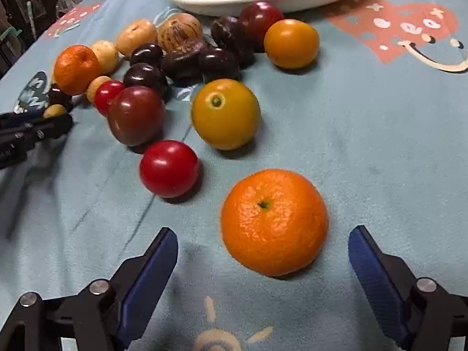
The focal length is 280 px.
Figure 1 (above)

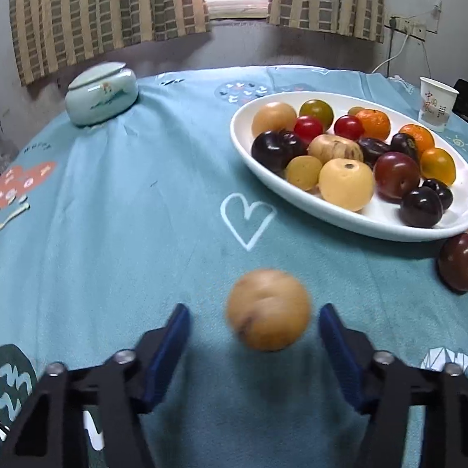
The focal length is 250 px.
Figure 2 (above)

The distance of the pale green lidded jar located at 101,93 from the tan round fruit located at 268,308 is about forty centimetres.
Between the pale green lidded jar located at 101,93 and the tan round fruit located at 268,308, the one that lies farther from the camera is the pale green lidded jar.
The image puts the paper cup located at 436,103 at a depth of twenty-nine centimetres.
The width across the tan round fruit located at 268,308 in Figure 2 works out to four centimetres.
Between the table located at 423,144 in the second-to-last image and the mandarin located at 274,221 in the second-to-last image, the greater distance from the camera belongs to the table.
